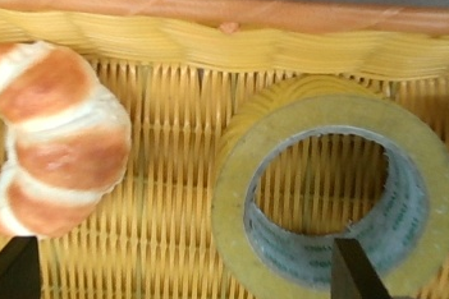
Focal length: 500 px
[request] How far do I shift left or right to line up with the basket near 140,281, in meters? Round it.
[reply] Left by 0.03 meters.
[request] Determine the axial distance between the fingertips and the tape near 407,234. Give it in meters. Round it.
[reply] 0.07 meters.
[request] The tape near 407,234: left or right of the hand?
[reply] Right.
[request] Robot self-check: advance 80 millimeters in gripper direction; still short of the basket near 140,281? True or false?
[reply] True.
